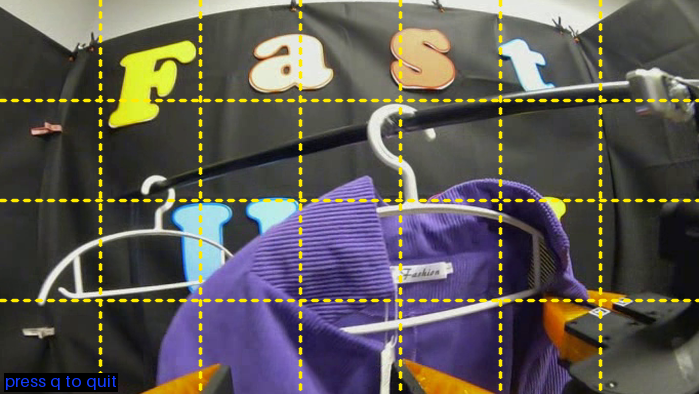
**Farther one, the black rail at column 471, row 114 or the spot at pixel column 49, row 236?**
the spot at pixel column 49, row 236

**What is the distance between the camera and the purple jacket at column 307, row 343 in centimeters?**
approx. 20.5 centimeters

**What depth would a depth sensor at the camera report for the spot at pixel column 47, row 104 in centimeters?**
approx. 70.8 centimeters

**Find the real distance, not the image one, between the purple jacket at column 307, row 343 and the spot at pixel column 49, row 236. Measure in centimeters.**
approx. 98.6 centimeters

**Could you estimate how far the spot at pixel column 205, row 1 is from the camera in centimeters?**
approx. 102.6 centimeters

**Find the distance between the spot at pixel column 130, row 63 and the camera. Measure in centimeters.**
approx. 83.0 centimeters

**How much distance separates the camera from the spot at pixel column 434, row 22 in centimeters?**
approx. 94.8 centimeters

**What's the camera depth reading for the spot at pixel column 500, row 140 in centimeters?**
approx. 86.2 centimeters

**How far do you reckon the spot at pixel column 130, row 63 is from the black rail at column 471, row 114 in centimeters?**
approx. 109.7 centimeters

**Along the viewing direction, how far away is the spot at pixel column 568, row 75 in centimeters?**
approx. 93.9 centimeters

